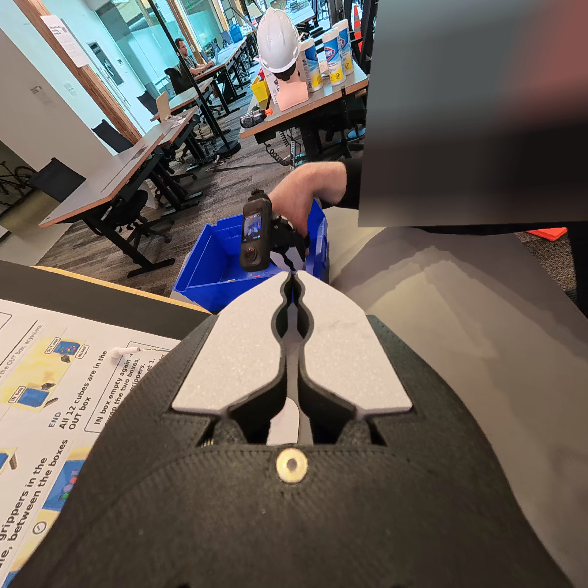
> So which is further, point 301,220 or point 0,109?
point 0,109
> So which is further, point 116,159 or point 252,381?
point 116,159
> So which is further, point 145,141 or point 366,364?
point 145,141
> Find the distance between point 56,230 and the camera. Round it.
roughly 4.5 metres
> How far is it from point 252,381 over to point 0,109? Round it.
roughly 8.4 metres
